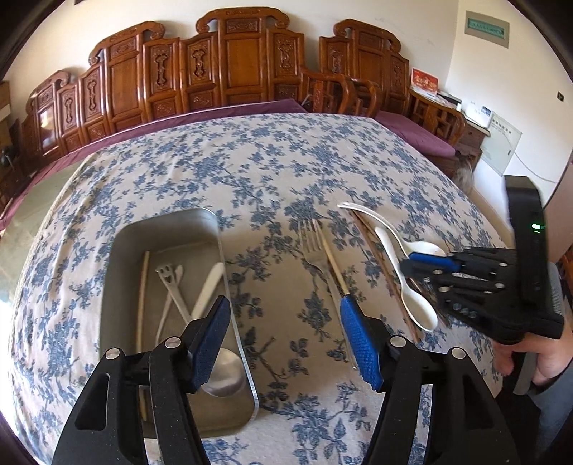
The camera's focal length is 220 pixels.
1. Which is further off, the spot at [206, 167] or the spot at [351, 150]?
a: the spot at [206, 167] b: the spot at [351, 150]
b
2. Which is further off, the spot at [268, 190] or the spot at [150, 309]?
a: the spot at [268, 190] b: the spot at [150, 309]
a
3. Which is further off, the spot at [154, 109] or the spot at [365, 275]?
a: the spot at [365, 275] b: the spot at [154, 109]
b
4. What's the depth to the spot at [311, 89]?
a: 0.527 meters b: 0.922 meters
b
